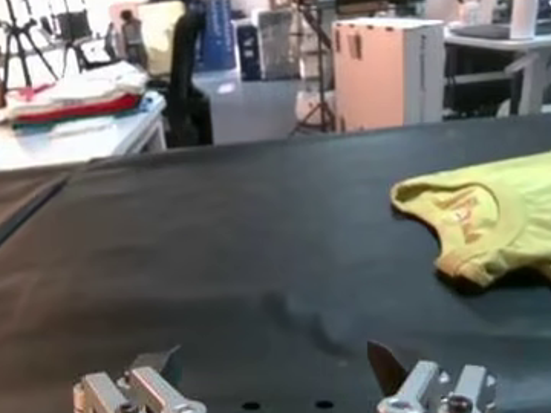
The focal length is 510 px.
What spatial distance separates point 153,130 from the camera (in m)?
1.207

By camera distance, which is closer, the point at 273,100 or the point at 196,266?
the point at 196,266

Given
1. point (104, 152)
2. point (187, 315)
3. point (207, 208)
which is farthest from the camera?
point (104, 152)

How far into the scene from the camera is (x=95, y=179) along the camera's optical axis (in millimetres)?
678

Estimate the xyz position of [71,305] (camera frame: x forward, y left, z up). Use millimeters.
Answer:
(385, 161, -78)

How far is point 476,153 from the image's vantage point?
0.628 meters

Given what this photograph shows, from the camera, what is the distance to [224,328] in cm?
34.2

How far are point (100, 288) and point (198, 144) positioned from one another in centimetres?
180.1

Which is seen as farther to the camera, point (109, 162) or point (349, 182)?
point (109, 162)

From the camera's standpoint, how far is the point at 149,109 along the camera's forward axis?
1.146 meters

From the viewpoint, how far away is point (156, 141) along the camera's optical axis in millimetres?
1310

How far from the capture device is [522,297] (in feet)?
1.130

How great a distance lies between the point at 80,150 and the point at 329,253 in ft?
1.916

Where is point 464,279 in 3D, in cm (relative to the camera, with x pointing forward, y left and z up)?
(37.1, -13.9, -5.4)

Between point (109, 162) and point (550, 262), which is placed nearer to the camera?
point (550, 262)

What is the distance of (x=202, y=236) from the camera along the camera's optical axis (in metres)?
0.483

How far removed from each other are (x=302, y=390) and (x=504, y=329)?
135 mm

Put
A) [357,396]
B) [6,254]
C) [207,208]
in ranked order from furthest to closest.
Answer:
[207,208] → [6,254] → [357,396]

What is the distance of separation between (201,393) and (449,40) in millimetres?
1816

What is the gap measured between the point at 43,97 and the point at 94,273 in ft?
2.525

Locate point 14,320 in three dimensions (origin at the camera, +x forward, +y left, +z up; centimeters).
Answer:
(37.0, 19.9, -8.7)

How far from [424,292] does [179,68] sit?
1.742 meters

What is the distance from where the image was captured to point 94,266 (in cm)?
44.3
